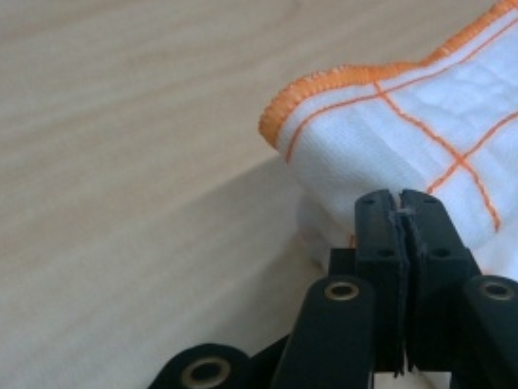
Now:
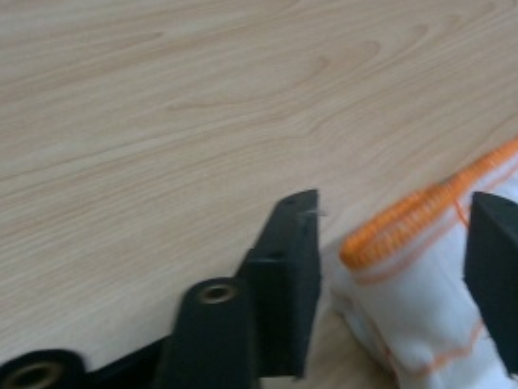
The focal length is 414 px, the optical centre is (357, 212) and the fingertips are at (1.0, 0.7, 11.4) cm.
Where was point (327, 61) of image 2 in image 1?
[300, 3]
